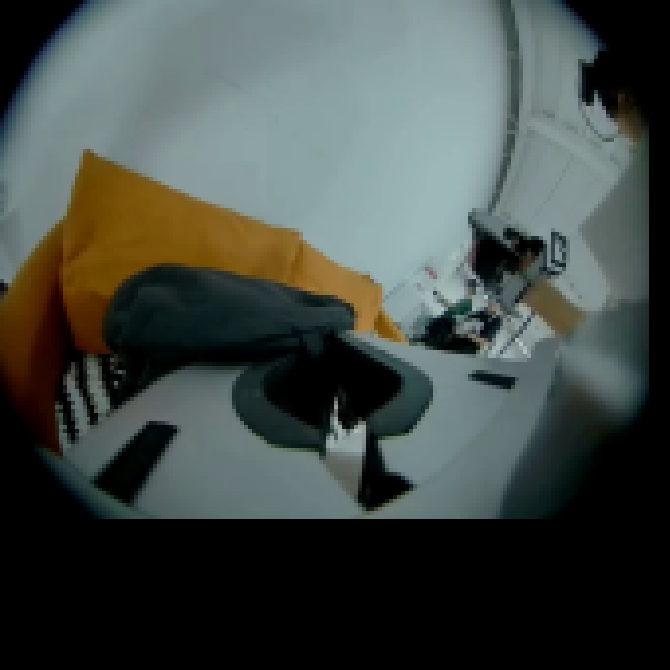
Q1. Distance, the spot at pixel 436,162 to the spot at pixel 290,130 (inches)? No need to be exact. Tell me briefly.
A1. My estimate is 30 inches.

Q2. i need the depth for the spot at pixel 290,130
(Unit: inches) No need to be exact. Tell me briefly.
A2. About 12 inches.

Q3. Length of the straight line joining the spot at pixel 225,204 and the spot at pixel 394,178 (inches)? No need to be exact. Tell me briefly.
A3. approx 25 inches

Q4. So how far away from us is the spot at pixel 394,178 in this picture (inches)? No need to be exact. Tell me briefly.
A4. About 22 inches from the camera.

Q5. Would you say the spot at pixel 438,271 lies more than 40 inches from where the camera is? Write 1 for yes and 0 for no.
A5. 1

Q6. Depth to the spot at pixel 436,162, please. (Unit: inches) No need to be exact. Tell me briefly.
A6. The camera is 24 inches from the spot at pixel 436,162.

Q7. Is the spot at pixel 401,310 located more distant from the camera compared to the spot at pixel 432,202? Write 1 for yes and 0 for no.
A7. 1

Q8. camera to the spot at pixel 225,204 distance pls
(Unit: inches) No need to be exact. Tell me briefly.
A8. Roughly 14 inches from the viewpoint.

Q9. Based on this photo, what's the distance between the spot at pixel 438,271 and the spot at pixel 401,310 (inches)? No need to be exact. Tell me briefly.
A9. Straight line: 24 inches.

